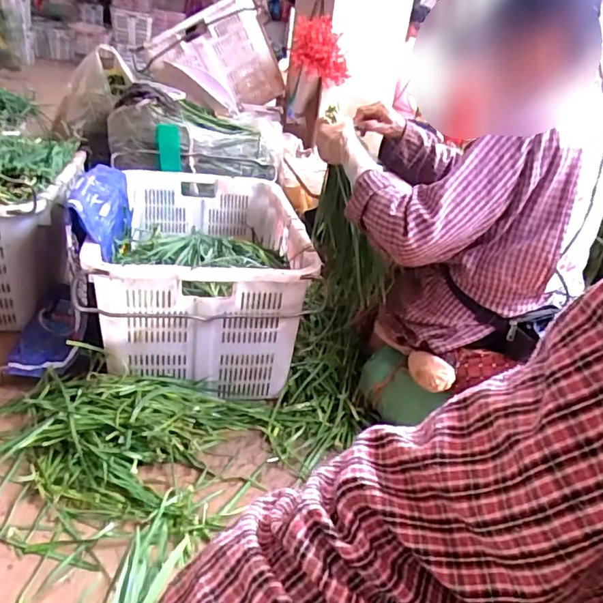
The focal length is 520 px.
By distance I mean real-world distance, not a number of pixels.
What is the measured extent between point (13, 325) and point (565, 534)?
120.4 centimetres

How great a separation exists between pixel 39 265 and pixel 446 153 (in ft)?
3.045

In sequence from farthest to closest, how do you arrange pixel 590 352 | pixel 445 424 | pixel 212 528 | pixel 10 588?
pixel 212 528 > pixel 10 588 > pixel 445 424 > pixel 590 352

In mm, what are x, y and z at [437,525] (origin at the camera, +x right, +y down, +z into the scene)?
(76, 124, 289)

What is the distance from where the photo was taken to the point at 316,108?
177.3 cm

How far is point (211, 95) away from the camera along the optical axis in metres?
1.484

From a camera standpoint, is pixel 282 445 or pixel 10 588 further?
pixel 282 445

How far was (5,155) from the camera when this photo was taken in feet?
3.723

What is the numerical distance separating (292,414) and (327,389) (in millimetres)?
102

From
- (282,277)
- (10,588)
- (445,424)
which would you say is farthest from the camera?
(282,277)

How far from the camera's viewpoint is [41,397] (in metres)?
0.976

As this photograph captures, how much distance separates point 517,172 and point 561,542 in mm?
696

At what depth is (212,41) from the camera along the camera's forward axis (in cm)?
154.8

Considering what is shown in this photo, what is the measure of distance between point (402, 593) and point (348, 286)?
860 mm

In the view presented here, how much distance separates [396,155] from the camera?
3.634ft

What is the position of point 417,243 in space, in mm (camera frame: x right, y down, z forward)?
(188, -95, 848)

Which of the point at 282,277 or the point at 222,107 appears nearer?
the point at 282,277

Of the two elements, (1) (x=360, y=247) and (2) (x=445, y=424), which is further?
(1) (x=360, y=247)

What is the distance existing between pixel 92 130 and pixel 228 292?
0.860 m

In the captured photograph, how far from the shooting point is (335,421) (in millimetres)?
1092

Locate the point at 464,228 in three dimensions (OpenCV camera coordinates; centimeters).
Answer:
(26.6, -11.8, 84.8)

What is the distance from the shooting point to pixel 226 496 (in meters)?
0.910

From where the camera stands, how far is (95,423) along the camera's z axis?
0.920 metres
